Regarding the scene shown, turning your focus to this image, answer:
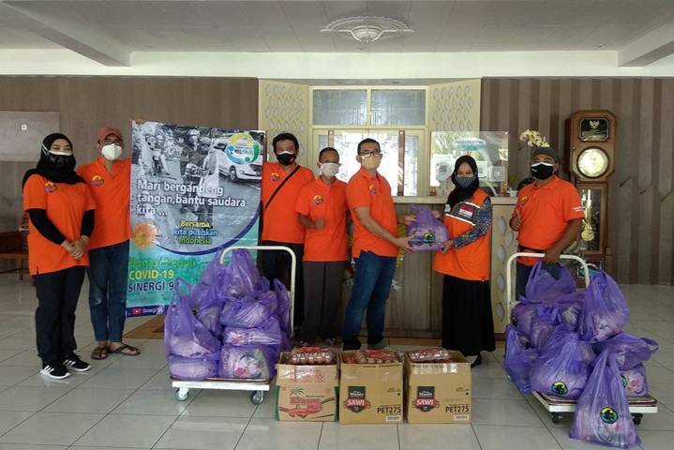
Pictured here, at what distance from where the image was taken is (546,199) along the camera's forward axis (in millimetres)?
3457

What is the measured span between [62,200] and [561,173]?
6363 mm

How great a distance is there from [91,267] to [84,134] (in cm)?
507

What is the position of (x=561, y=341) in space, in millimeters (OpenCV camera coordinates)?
(1091, 568, 2721)

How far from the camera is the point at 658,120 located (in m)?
7.60

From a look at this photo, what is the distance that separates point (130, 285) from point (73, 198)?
71cm

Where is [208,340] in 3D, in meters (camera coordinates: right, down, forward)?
(-0.68, 0.61, 2.96)

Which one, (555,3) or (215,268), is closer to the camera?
(215,268)

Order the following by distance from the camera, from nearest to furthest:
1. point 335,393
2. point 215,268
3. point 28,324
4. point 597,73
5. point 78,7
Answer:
1. point 335,393
2. point 215,268
3. point 28,324
4. point 78,7
5. point 597,73

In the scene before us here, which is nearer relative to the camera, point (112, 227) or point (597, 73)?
point (112, 227)

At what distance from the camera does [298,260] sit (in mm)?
3936

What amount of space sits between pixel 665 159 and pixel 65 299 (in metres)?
7.54

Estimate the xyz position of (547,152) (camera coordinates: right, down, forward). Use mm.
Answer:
(1324, -456, 3508)

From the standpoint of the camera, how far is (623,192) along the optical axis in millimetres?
7656

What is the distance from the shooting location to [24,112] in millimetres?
8016

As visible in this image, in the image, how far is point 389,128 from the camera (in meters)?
7.85

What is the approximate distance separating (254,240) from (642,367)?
8.04 ft

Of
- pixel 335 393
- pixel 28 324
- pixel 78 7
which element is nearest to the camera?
pixel 335 393

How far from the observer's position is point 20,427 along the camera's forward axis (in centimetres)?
270

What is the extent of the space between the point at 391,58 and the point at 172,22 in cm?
296

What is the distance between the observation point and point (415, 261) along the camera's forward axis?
14.0ft

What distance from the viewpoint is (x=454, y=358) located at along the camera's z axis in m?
2.90

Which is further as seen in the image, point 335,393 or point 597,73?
point 597,73
